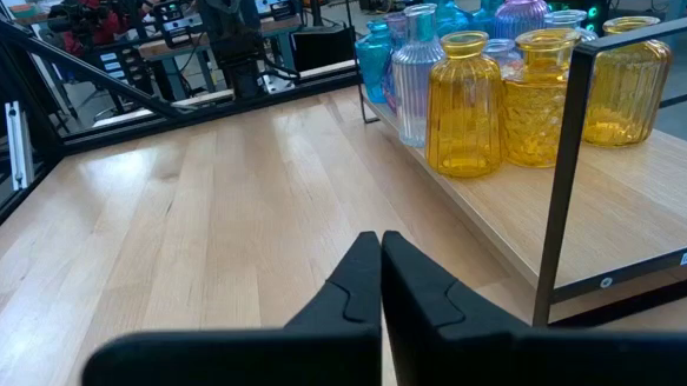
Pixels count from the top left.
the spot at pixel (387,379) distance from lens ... 23.3 cm
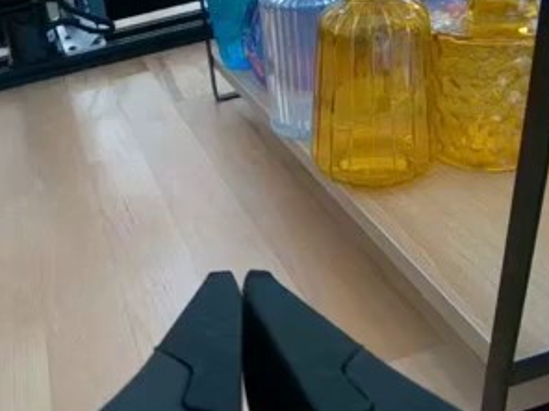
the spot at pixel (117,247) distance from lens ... 38.6 cm
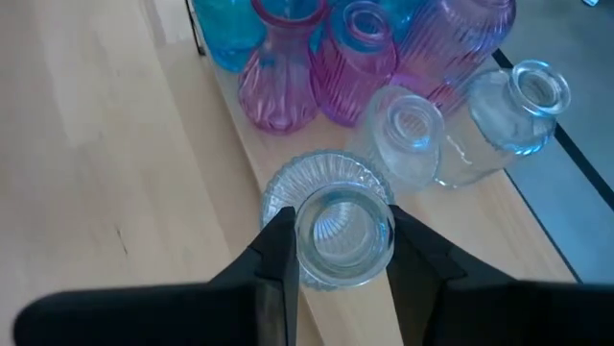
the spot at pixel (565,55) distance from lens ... 148.8 cm
